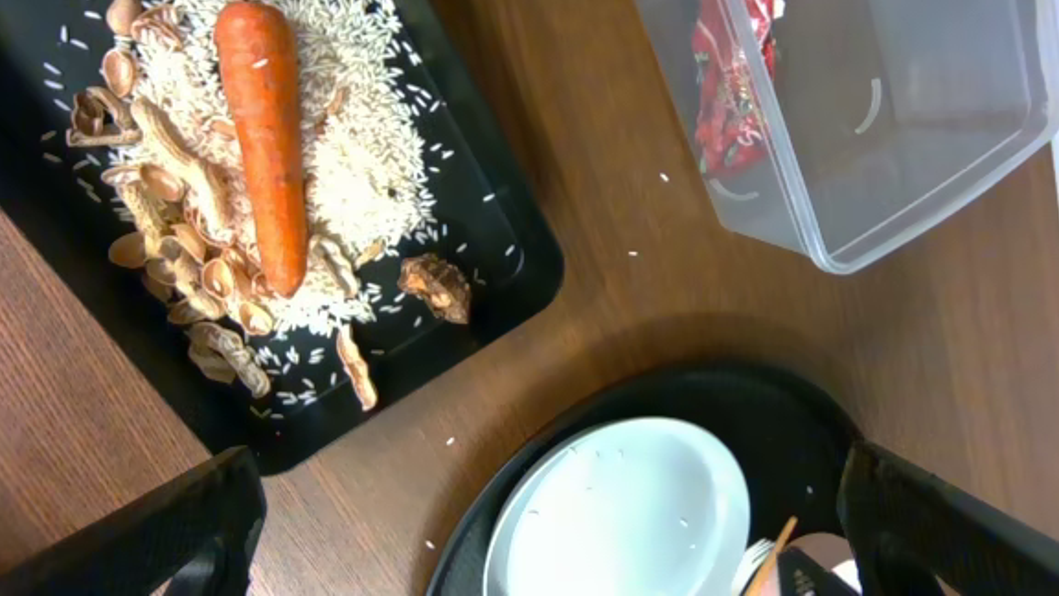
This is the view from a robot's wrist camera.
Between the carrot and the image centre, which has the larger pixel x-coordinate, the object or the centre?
the centre
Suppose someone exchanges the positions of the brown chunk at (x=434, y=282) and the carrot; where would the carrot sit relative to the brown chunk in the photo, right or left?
right
